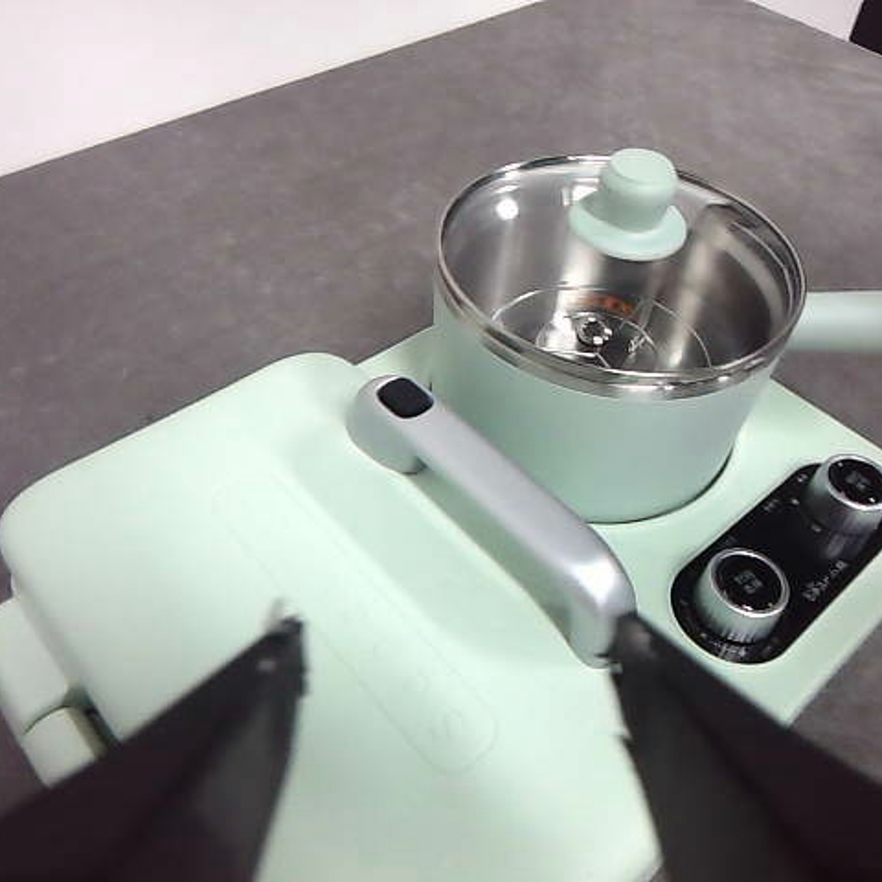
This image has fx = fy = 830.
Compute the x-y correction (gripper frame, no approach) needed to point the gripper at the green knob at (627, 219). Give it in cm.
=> Move the gripper 6.6 centimeters to the right and 3.7 centimeters up.
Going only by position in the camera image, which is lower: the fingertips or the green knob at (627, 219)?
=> The fingertips are lower in the camera image.
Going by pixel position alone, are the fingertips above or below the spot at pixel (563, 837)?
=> In the image, the fingertips are above the spot at pixel (563, 837).
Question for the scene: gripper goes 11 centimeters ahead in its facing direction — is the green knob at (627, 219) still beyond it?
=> yes
